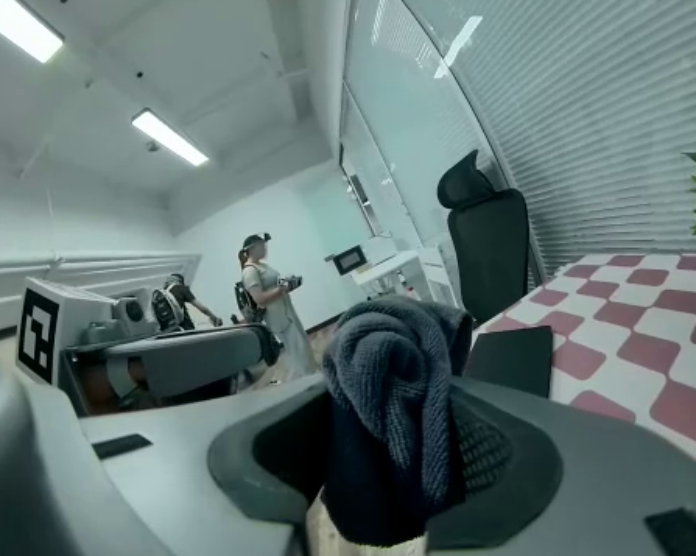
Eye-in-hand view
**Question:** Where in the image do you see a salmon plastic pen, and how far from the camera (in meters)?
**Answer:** not in this picture

**Question:** Estimate depth: the surface at (x=499, y=212). (in meters)
**Answer:** 0.659

